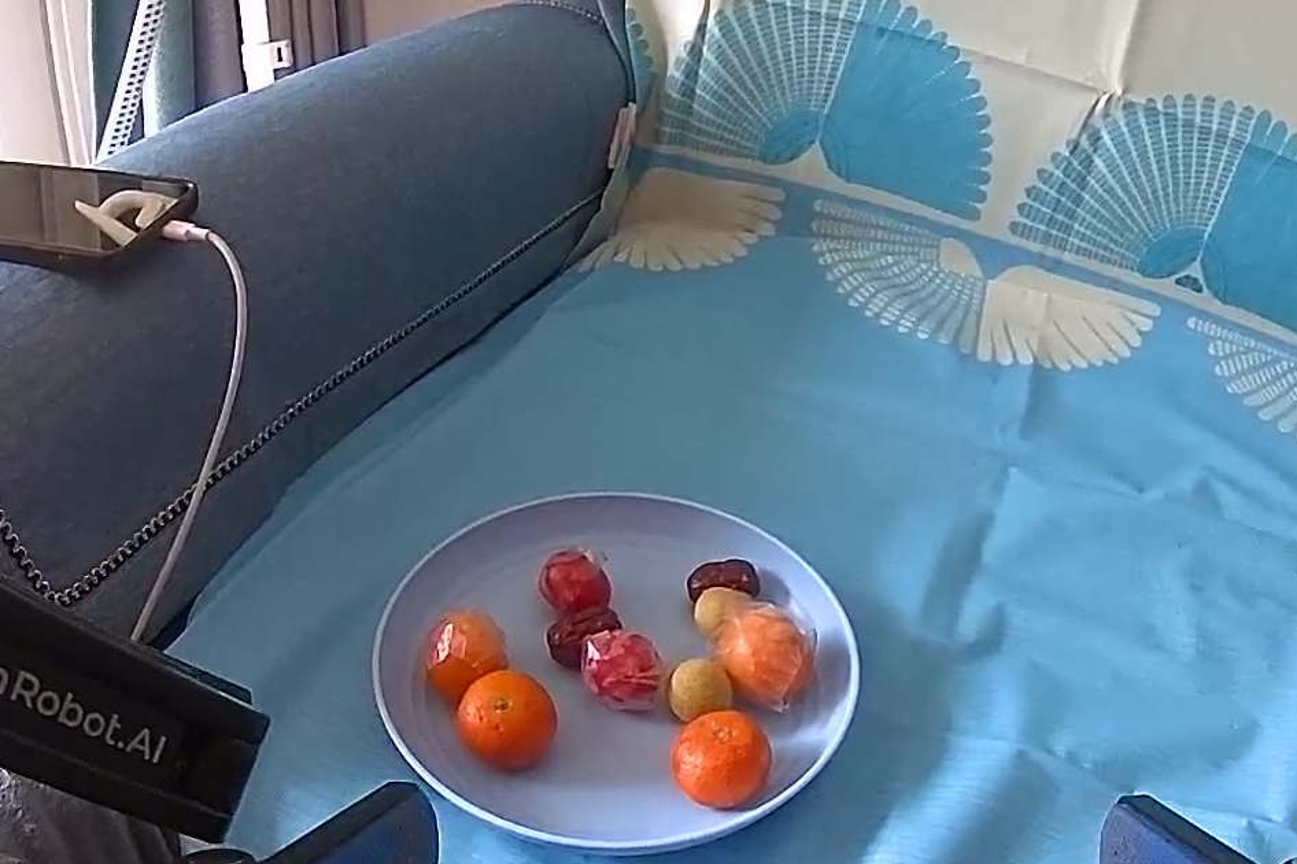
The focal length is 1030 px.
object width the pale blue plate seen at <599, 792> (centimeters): 19.6
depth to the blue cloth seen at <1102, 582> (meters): 0.508
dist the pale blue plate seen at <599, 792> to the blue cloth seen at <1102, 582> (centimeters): 27.8
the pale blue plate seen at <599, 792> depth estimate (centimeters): 37.9
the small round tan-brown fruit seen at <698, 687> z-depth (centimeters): 40.4
